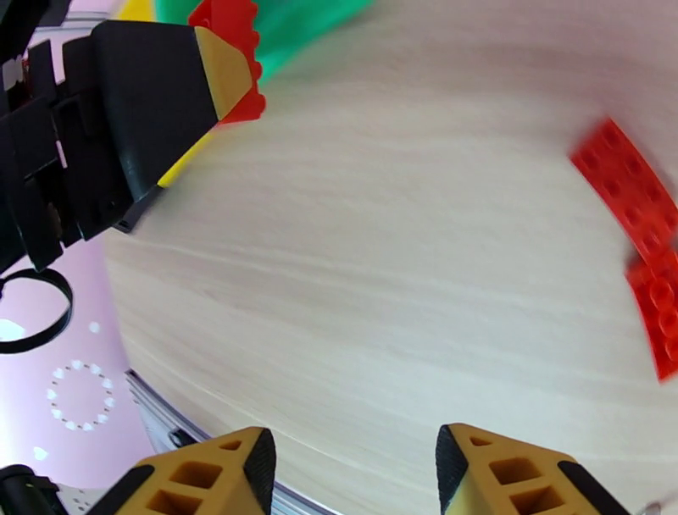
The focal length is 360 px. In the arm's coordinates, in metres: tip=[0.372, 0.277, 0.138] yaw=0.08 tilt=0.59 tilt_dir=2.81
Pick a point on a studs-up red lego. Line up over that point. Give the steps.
Studs-up red lego: at (610, 163)
Where the gripper would land: (473, 303)
Gap right in the image ≈ 0.070 m
Gap up in the image ≈ 0.083 m
Image right, in the arm's axes = (cos(yaw), sin(yaw)) = (cos(0.08), sin(0.08)) = (0.997, 0.080)
Image up, in the arm's axes = (-sin(yaw), cos(yaw)) = (-0.080, 0.997)
Move = gap right * image right + gap up * image up = 0.070 * (0.997, 0.080) + 0.083 * (-0.080, 0.997) = (0.063, 0.088) m
Goal = tip + move = (0.372, 0.277) + (0.063, 0.088) = (0.435, 0.365) m
Length of the move = sqrt(0.063^2 + 0.088^2) = 0.108 m
Lined up before the move (within 0.02 m)? 0.108 >= 0.02, so no
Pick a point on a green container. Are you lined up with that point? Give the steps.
Green container: at (286, 24)
Where the gripper would land: (473, 303)
Gap right in the image ≈ -0.094 m
Gap up in the image ≈ 0.164 m
Image right, in the arm's axes = (cos(yaw), sin(yaw)) = (cos(0.08), sin(0.08)) = (0.997, 0.080)
Image up, in the arm's axes = (-sin(yaw), cos(yaw)) = (-0.080, 0.997)
Move = gap right * image right + gap up * image up = -0.094 * (0.997, 0.080) + 0.164 * (-0.080, 0.997) = (-0.107, 0.156) m
Goal = tip + move = (0.372, 0.277) + (-0.107, 0.156) = (0.265, 0.433) m
Length of the move = sqrt((-0.107)^2 + 0.156^2) = 0.189 m
Lined up (within 0.02 m)? 0.189 >= 0.02, so no
